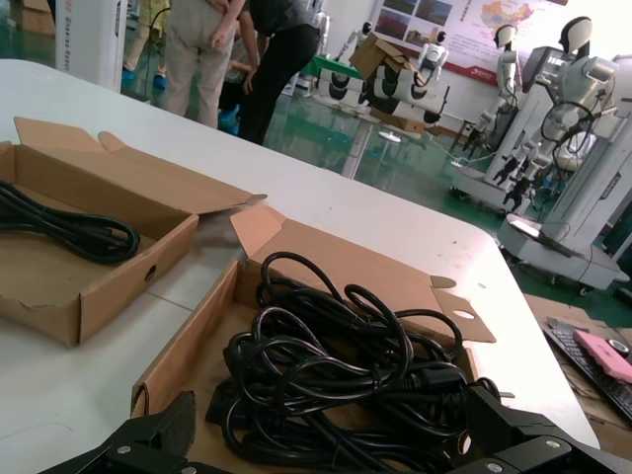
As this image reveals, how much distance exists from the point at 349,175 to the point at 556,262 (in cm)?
127.7

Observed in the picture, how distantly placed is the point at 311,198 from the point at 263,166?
0.456ft

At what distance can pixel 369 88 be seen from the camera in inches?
66.56

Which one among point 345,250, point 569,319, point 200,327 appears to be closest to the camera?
point 200,327

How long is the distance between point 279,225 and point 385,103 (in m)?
1.292

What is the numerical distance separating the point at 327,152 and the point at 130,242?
3.173m

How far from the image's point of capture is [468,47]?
4519 millimetres

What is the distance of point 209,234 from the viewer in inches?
20.05

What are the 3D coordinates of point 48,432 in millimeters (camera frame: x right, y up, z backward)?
(-176, -126, -250)

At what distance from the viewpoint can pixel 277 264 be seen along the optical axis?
1.335 ft

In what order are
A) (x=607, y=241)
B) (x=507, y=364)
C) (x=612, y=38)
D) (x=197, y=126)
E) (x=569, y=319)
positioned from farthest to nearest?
(x=612, y=38)
(x=607, y=241)
(x=569, y=319)
(x=197, y=126)
(x=507, y=364)

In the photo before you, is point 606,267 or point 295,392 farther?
point 606,267

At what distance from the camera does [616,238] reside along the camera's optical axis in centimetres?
268.7

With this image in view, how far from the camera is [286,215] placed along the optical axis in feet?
2.072

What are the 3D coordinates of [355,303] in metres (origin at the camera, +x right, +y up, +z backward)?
(0.035, -0.059, -0.354)

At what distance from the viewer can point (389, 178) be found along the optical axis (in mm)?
3246

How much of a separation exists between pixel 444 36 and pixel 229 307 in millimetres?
5062

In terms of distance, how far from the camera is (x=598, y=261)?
220.5 centimetres

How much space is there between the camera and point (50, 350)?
11.80 inches

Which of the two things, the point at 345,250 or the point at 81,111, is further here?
the point at 81,111

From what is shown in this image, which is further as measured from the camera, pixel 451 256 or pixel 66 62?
pixel 66 62

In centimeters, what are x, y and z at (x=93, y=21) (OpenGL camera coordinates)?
(-111.8, 108.6, -190.5)

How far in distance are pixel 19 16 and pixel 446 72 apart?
4.470 metres
